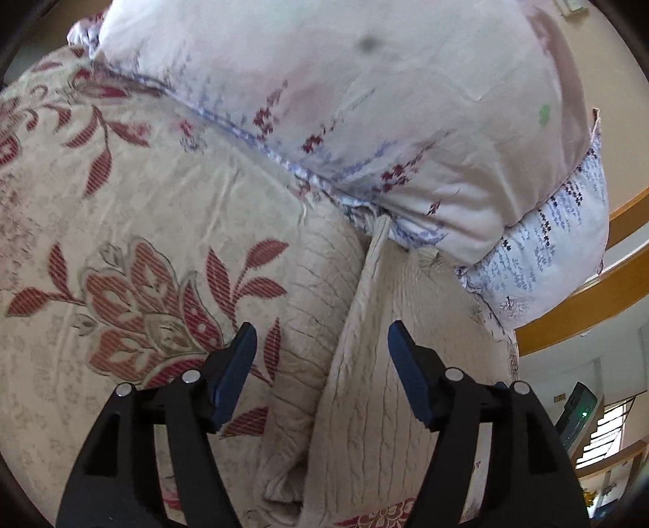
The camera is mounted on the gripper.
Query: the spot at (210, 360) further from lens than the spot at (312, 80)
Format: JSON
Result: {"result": false}
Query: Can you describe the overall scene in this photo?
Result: A black two-fingered gripper hovers over a cream cable-knit item lying on pale fabric with red floral patterns. Above it are pillows in white covers printed with small red and blue sprigs. Curved wooden trim and part of a room show at the right.
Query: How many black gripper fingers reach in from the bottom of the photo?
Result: Two
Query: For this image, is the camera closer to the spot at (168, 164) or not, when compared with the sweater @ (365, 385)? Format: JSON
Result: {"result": true}
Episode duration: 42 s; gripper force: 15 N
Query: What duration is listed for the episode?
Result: 42 s
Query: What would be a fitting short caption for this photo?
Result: Gripper over a cream knit on floral bedding
